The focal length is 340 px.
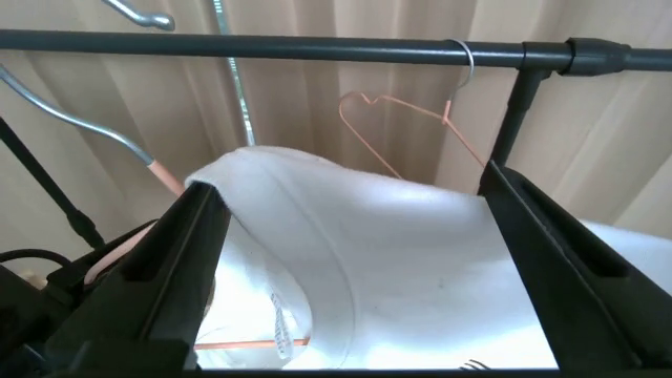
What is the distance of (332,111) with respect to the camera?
62.7cm

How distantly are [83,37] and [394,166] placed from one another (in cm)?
54.3

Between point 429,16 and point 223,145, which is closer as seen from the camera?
point 429,16

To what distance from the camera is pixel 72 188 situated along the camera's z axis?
793 millimetres

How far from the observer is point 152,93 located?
60.8 cm

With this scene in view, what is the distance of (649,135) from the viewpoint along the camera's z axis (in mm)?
551

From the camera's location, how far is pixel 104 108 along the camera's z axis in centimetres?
63.5

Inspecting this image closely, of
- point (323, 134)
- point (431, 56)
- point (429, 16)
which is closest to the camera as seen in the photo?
point (431, 56)

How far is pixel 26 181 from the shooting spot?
0.766 metres

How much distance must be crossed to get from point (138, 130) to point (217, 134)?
175 millimetres

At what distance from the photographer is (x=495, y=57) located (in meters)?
0.317

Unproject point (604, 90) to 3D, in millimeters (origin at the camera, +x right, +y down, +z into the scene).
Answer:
(417, -151, 517)

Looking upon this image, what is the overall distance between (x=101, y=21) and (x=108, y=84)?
0.373 feet

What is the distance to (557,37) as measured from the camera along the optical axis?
484 mm

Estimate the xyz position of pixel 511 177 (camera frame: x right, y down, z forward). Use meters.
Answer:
(0.069, -0.004, 0.132)

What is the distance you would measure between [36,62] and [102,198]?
0.345m

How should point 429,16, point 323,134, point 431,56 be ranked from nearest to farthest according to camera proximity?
1. point 431,56
2. point 429,16
3. point 323,134

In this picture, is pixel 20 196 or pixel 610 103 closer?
pixel 610 103

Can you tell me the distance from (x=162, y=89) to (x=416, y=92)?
447mm

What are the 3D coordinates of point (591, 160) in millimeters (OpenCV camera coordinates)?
(471, -52, 614)

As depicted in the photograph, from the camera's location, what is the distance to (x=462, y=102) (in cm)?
57.9

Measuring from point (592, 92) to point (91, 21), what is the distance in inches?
31.14

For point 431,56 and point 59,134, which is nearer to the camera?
point 431,56
